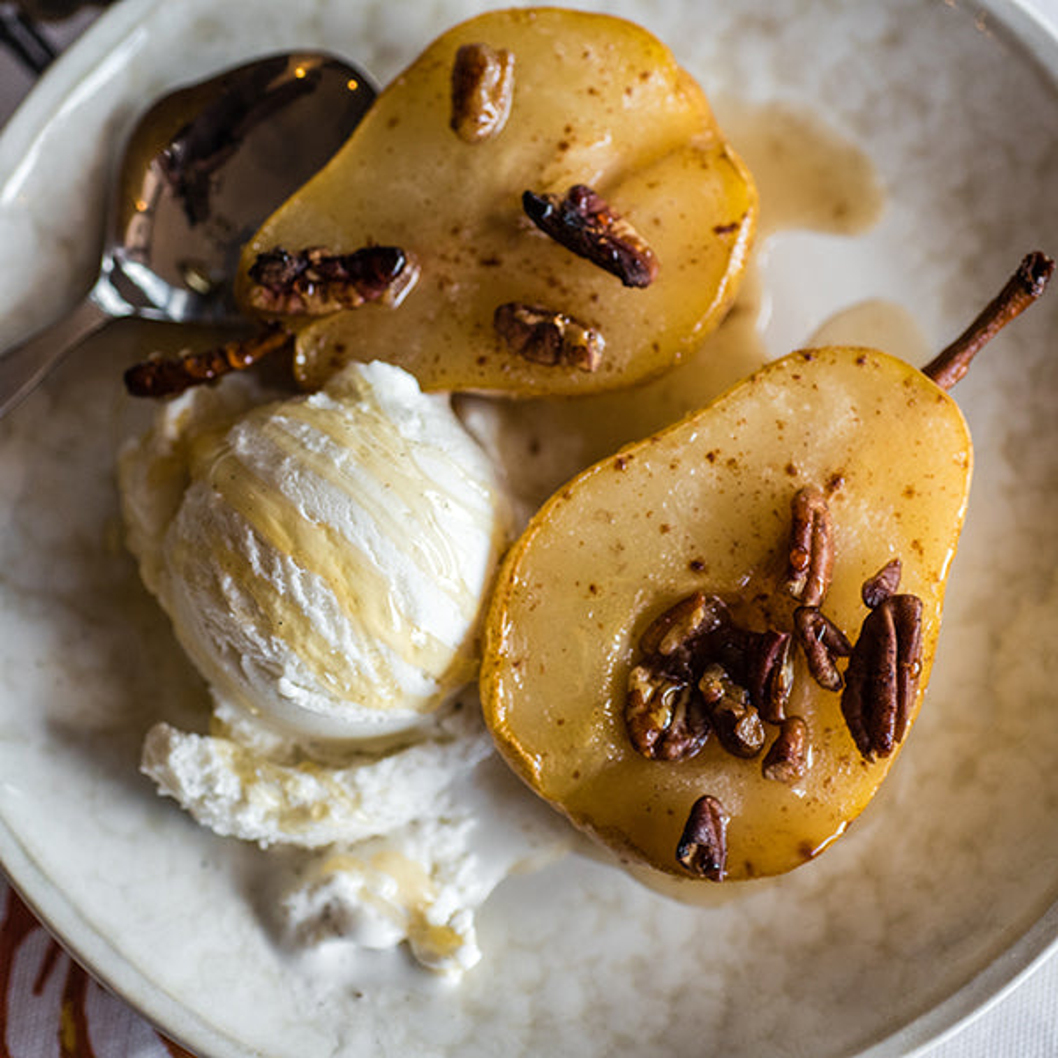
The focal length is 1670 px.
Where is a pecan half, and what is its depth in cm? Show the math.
Pixel: (330, 279)
Endpoints: (251, 286), (418, 270)
Size in pixels = √((418 − 251)² + (286 − 270)²) = 168 px
Actual size ≈ 2.7 cm
Depth = focal length × actual size / size in pixels = 1670 × 2.7 / 168 = 26.8 cm
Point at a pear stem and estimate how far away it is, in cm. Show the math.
Pixel: (991, 320)
Endpoints: (935, 381), (1050, 258)
Size in pixels = √((1050 − 935)² + (381 − 258)²) = 168 px
Actual size ≈ 2.7 cm
Depth = focal length × actual size / size in pixels = 1670 × 2.7 / 168 = 26.8 cm
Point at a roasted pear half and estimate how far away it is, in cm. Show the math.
Pixel: (741, 610)
Endpoints: (577, 822), (1032, 256)
Size in pixels = √((1032 − 577)² + (822 − 256)²) = 726 px
Actual size ≈ 10.9 cm
Depth = focal length × actual size / size in pixels = 1670 × 10.9 / 726 = 25.1 cm
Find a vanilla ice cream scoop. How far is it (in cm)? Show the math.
Pixel: (320, 547)
Endpoints: (161, 413), (471, 678)
Size in pixels = √((471 − 161)² + (678 − 413)²) = 408 px
Actual size ≈ 6.4 cm
Depth = focal length × actual size / size in pixels = 1670 × 6.4 / 408 = 26.2 cm
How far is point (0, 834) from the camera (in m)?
0.272
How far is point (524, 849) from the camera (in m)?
0.280
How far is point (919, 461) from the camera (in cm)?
25.0
